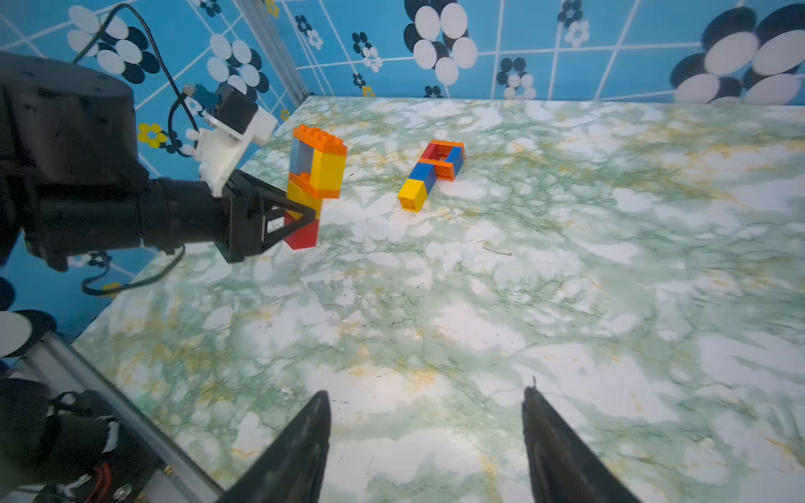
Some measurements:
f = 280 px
How far up or down in the gripper frame must the TCP shift to be aligned with the top orange brick located at (328, 143)?
1) 4.6 cm down
2) 4.6 cm up
2) 4.6 cm up
How far does the hand have to reach forward to get level with the top orange brick located at (328, 143)?
1) 40.6 cm
2) 25.0 cm
3) 107.2 cm
4) 66.0 cm
2) 25.0 cm
Within 2.3 cm, is the end effector aimed at the yellow brick located at (415, 191)?
1) Yes
2) No
2) No
does the gripper need to shift right to line up with the top orange brick located at (328, 143)
1) Yes
2) No
2) No
